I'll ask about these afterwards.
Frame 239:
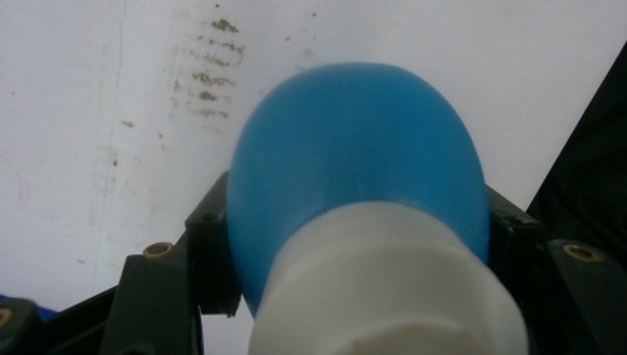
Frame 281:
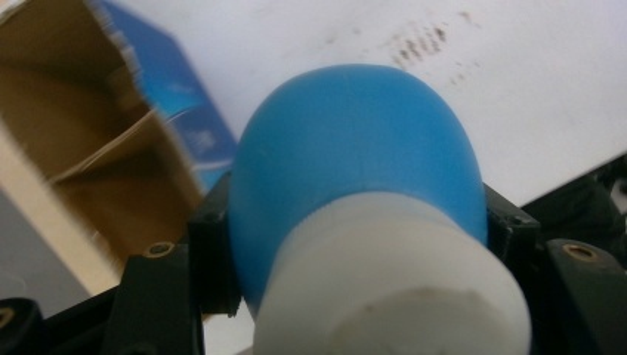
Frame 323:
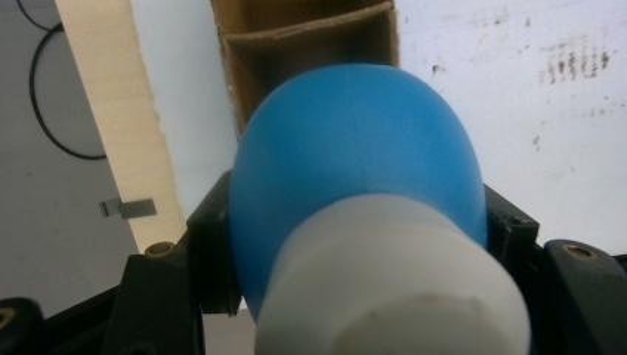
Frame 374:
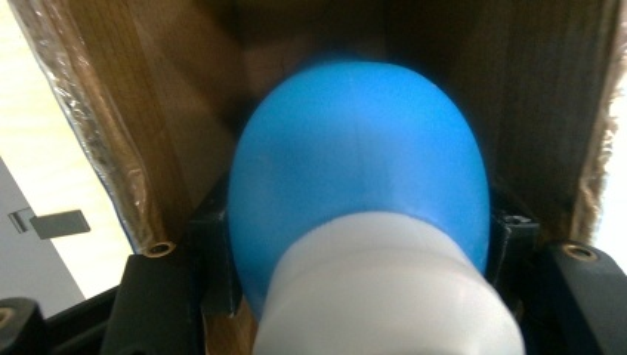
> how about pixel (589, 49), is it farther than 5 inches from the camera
No.
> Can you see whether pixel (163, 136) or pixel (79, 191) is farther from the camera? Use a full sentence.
Given pixel (163, 136) and pixel (79, 191), the farther one from the lens is pixel (79, 191).
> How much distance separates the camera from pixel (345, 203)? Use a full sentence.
From the viewpoint of this photo, pixel (345, 203) is 2.6 inches away.
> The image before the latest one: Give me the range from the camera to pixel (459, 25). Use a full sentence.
Relative to the camera, pixel (459, 25) sits at a depth of 12.9 inches.
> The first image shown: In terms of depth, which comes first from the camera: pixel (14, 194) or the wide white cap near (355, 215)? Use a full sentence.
Of pixel (14, 194) and the wide white cap near (355, 215), the one in front from the camera's view is the wide white cap near (355, 215).
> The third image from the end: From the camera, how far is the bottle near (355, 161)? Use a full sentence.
The distance between the lens and the bottle near (355, 161) is 3.1 inches.
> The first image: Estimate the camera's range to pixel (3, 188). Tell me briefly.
The photo places pixel (3, 188) at a depth of 9.4 inches.
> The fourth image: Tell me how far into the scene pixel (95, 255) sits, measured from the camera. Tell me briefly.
Looking through the camera, pixel (95, 255) is about 11.3 inches away.
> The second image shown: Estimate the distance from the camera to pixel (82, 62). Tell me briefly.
Pixel (82, 62) has a depth from the camera of 12.2 inches.
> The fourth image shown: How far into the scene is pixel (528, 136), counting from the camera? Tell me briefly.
The scene depth at pixel (528, 136) is 3.4 inches.
